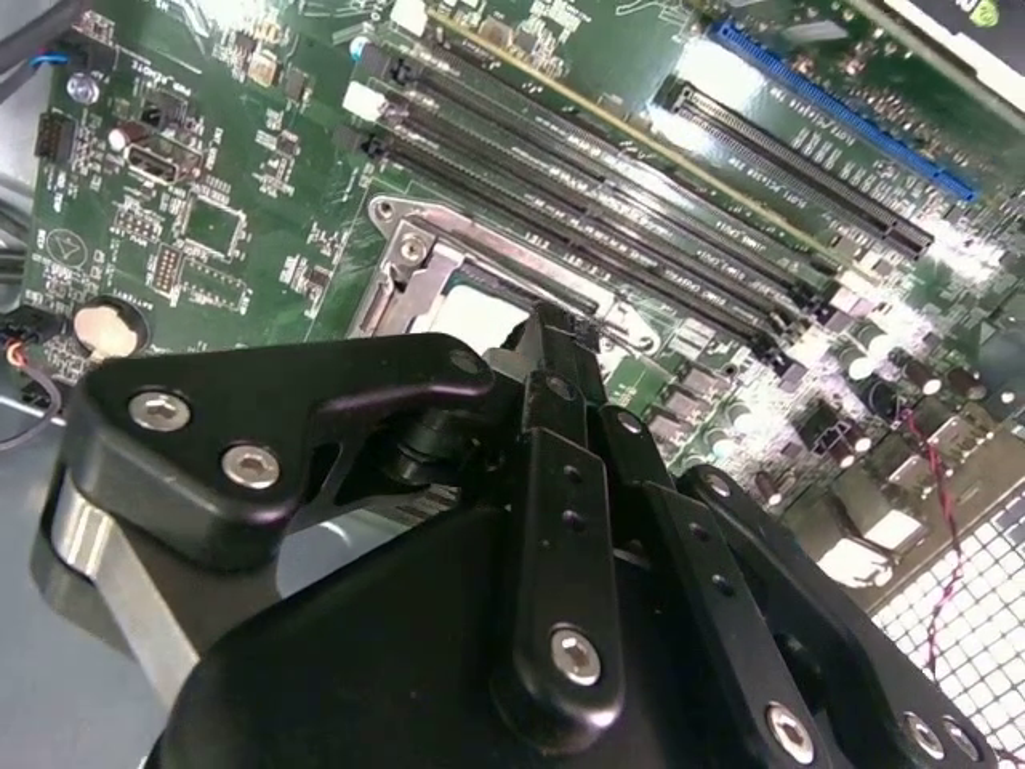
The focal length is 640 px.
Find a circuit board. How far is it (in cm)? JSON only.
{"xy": [652, 167], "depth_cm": 18.2}
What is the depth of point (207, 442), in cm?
6.9
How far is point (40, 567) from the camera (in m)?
0.076
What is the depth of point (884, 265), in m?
0.197
